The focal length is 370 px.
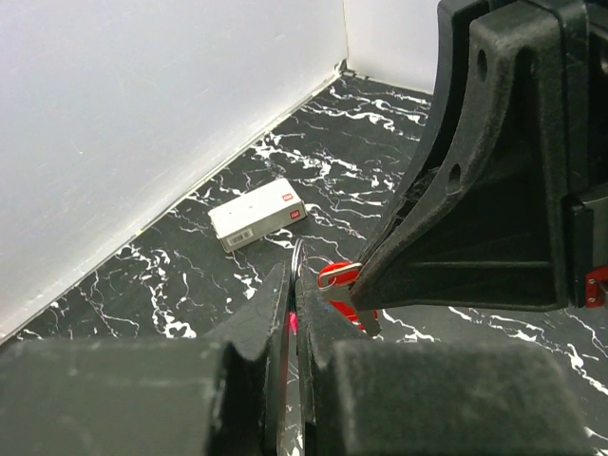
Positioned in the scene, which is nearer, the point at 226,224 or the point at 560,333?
the point at 560,333

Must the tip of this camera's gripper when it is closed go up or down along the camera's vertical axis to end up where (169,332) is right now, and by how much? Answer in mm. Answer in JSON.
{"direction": "down", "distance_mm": 95}

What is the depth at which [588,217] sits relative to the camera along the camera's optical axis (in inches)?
4.00

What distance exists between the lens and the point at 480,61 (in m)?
0.093

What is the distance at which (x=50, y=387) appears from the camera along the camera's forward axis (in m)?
0.031

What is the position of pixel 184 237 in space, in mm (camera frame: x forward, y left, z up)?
(510, 154, -9)

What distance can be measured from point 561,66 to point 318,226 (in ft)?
1.304

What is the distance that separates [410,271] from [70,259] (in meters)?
0.499

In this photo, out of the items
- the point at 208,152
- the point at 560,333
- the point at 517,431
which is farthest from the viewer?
the point at 208,152

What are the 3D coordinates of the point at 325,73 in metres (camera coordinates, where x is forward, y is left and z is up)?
(0.740, -0.056, 0.312)

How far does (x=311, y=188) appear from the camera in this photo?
1.724 ft

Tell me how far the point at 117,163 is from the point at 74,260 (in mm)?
144

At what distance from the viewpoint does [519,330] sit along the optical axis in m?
0.341

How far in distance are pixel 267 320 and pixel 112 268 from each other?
473mm

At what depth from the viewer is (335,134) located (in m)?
0.600

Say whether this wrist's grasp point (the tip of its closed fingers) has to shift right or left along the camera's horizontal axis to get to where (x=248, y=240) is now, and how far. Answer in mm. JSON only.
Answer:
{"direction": "left", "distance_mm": 60}

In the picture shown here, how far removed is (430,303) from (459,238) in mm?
34

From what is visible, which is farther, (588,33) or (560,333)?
(560,333)

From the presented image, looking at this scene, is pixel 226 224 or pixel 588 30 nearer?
pixel 588 30

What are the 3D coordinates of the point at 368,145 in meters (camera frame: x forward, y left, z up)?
(0.564, -0.108, 0.128)

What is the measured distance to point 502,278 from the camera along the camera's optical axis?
141 mm

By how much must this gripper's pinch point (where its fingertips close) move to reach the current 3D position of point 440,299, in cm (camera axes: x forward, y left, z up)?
(0.2, -6.0, -0.9)

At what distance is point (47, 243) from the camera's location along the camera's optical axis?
1.555ft

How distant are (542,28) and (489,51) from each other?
1.1cm

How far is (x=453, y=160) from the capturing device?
0.113m

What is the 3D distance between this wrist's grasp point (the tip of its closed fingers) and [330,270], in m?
0.022

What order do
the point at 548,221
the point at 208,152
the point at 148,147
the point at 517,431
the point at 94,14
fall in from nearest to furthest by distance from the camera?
1. the point at 517,431
2. the point at 548,221
3. the point at 94,14
4. the point at 148,147
5. the point at 208,152
